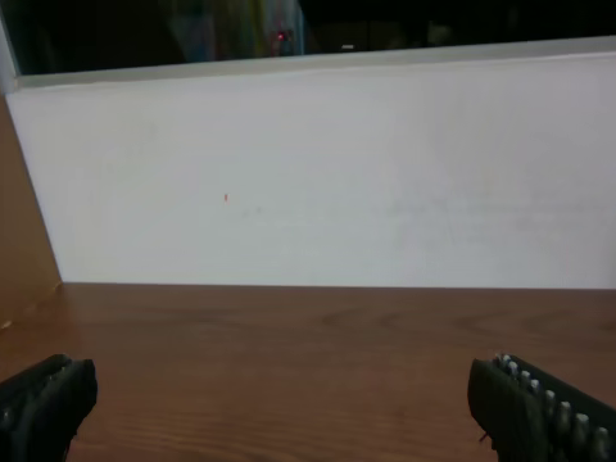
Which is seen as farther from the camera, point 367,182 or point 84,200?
point 84,200

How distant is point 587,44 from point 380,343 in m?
0.502

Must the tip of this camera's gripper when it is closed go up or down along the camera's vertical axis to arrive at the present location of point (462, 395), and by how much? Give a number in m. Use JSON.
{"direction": "down", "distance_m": 0.160}

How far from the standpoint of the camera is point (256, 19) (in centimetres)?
64.8

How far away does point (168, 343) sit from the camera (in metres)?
0.606

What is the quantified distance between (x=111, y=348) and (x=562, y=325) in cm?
66.0

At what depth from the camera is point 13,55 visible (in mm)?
677

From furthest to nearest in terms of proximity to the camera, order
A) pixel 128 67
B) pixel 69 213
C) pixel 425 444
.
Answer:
pixel 69 213 > pixel 128 67 > pixel 425 444

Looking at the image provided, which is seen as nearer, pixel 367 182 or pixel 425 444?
pixel 425 444

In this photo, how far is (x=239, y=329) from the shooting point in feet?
2.085

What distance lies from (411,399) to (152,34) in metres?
0.664

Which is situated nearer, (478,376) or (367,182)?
(478,376)

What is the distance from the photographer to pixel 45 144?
685 millimetres

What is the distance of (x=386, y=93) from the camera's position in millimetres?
613

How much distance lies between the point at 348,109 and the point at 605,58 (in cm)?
34.5

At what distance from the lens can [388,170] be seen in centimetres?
65.6

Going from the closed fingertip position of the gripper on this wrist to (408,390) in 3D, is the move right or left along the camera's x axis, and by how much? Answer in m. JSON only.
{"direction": "right", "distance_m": 0.127}

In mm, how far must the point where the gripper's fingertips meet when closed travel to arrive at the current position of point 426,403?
452

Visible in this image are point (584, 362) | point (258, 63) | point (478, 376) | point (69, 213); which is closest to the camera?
point (478, 376)

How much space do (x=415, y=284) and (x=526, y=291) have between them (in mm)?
178

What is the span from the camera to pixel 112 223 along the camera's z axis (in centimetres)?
73.0

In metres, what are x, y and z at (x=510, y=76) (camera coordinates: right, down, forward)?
(0.280, -0.215, 0.593)

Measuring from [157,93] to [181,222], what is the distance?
21.7 cm

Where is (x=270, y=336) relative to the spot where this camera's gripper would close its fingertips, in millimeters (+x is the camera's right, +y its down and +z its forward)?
(-51, 123, 521)

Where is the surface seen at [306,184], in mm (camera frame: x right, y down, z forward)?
(-4, -75, 675)

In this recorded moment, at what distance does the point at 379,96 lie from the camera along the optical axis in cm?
61.6

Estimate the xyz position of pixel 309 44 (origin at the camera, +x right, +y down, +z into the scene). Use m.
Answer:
(0.002, -0.294, 0.656)
